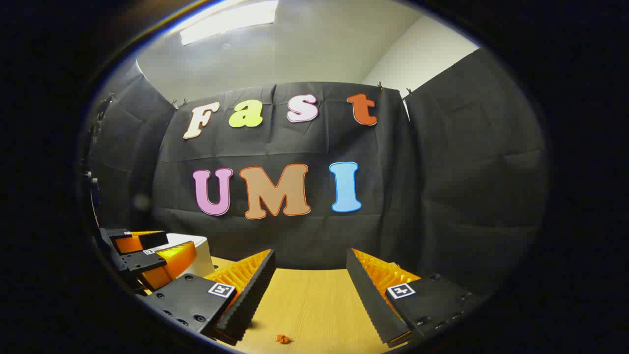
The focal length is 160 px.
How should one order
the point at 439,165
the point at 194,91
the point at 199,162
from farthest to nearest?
the point at 194,91
the point at 199,162
the point at 439,165

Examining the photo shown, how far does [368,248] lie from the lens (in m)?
0.83

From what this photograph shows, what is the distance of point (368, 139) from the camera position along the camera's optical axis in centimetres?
88.3

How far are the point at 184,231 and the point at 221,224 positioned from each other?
1.082 ft

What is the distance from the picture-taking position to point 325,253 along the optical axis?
2.737 ft

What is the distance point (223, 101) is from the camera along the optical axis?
0.89 meters

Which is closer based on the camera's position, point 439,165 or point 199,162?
point 439,165

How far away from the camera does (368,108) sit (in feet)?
2.97

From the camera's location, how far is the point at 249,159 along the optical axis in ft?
2.88

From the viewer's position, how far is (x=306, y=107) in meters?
0.92

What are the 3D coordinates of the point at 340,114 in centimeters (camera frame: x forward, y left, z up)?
(90.0, -19.7, 55.6)

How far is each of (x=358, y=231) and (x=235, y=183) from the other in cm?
75.9

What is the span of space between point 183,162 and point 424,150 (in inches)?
62.38

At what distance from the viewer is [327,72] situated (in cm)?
160.3

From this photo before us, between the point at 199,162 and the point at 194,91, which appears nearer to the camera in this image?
the point at 199,162

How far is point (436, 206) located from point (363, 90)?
103.3 centimetres

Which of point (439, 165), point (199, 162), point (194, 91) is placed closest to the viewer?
point (439, 165)

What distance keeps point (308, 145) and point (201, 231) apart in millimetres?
894

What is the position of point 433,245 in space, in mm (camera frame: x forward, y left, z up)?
(694, -732, -351)

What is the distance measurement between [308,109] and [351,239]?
0.92m

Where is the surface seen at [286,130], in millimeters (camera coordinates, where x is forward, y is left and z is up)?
(895, 132, 420)
